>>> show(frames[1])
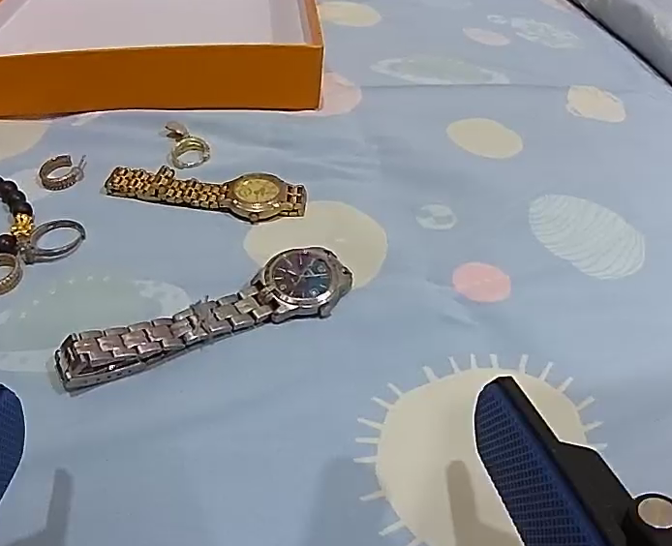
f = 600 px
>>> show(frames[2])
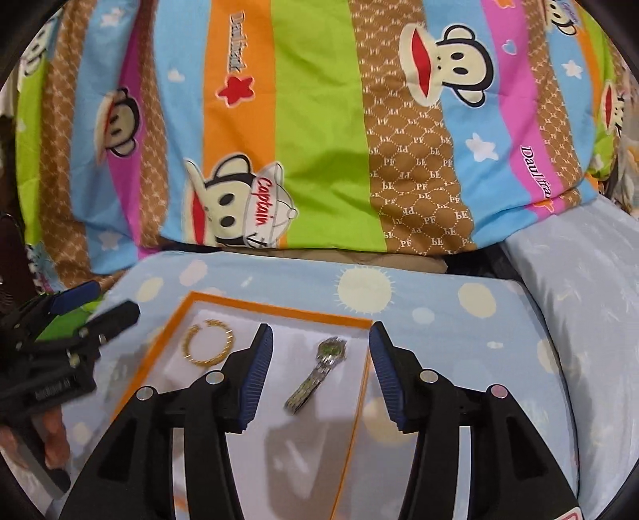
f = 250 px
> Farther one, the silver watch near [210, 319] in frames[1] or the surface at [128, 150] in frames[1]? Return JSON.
{"value": "surface at [128, 150] in frames[1]"}
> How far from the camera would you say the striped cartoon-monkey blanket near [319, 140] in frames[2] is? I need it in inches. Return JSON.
{"value_in": 13.7}
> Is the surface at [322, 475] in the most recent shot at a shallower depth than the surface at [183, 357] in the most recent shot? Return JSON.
{"value": true}
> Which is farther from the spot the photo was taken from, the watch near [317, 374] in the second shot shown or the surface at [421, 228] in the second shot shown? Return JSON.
{"value": "surface at [421, 228] in the second shot shown"}
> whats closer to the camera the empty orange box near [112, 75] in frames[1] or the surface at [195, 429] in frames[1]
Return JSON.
{"value": "surface at [195, 429] in frames[1]"}
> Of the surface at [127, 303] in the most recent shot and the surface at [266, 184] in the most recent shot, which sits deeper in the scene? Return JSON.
{"value": "surface at [266, 184] in the most recent shot"}
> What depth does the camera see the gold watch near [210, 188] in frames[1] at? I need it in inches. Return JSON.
{"value_in": 8.7}
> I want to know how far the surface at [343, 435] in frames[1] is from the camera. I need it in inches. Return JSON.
{"value_in": 6.1}
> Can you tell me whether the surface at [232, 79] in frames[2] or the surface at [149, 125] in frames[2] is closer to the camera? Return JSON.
{"value": "surface at [232, 79] in frames[2]"}
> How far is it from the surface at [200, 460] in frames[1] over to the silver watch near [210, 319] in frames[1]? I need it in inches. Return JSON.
{"value_in": 1.8}
